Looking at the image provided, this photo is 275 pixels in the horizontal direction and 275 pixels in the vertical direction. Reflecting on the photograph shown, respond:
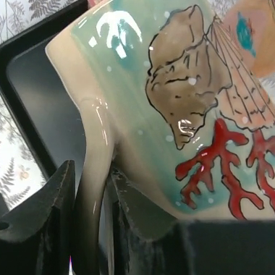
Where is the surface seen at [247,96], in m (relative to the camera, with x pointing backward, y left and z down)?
(-0.132, -0.043, -0.017)

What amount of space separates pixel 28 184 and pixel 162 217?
34.5 centimetres

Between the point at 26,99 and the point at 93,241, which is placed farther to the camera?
the point at 26,99

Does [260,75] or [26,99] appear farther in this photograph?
[26,99]

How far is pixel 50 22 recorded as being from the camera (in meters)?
0.388

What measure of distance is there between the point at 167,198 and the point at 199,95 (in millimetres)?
44

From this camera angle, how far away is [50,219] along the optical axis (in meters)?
0.078

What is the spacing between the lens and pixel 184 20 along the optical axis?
12.0 centimetres

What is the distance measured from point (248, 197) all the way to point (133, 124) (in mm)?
55

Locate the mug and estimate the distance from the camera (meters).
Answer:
[186, 96], 0.122 meters

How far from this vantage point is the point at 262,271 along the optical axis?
0.109 feet

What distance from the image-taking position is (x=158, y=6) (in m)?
0.116

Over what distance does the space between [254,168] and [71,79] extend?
8.2 cm

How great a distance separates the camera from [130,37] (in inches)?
4.53

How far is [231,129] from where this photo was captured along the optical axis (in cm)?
12.8

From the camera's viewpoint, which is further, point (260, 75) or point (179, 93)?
point (260, 75)

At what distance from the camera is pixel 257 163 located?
0.133 m

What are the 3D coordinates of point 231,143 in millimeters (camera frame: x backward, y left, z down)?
(-128, -36, 2)
